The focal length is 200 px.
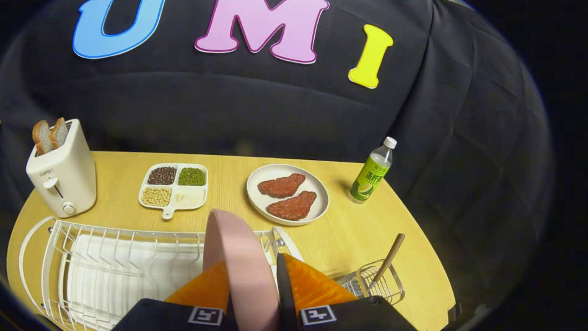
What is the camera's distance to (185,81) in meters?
0.437

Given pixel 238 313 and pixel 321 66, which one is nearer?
pixel 238 313

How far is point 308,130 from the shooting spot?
0.707 meters

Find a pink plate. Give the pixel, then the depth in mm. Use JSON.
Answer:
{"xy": [241, 277], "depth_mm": 90}

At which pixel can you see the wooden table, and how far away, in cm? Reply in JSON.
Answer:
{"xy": [357, 227], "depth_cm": 45.7}

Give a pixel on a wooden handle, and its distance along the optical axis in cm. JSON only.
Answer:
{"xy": [391, 251], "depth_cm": 26.5}

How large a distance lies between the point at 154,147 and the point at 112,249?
0.397 meters

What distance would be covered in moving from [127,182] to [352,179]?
63.1 centimetres

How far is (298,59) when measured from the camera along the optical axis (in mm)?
521

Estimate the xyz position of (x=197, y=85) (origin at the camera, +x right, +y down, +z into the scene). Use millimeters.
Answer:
(-248, -249, 459)

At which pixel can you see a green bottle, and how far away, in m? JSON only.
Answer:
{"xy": [372, 172], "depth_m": 0.477}

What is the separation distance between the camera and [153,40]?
1.043 feet

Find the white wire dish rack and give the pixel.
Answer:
(109,271)

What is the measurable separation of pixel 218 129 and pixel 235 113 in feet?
0.250

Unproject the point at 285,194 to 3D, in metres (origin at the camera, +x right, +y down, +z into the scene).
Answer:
(-0.018, 0.076, 0.465)

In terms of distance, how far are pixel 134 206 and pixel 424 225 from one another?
1.091m

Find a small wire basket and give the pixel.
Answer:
(378, 283)

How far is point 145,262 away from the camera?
0.762 feet

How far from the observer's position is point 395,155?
92.2cm

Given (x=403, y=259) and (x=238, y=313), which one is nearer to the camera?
(x=238, y=313)

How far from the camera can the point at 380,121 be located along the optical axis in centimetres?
83.2

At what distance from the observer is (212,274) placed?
96 mm

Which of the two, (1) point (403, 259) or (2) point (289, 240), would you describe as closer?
(2) point (289, 240)
